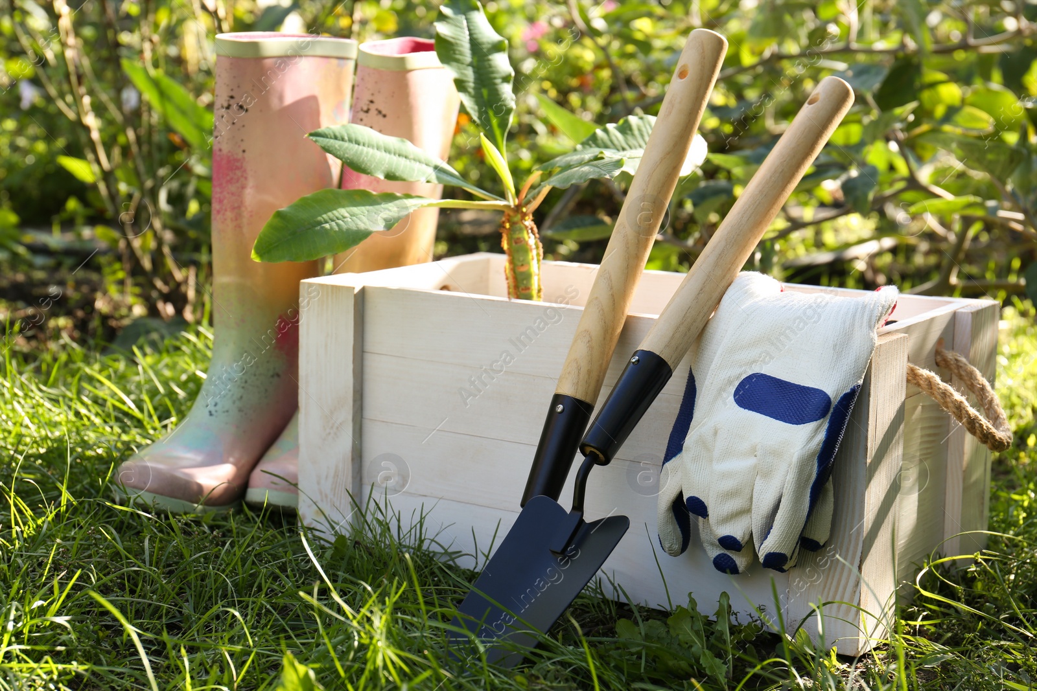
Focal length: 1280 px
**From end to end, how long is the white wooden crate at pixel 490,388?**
47 centimetres

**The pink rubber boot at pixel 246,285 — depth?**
99 centimetres

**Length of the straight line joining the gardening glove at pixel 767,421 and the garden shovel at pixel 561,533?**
14 centimetres

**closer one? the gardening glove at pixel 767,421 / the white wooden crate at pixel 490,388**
the gardening glove

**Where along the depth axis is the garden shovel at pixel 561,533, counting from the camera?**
78 centimetres

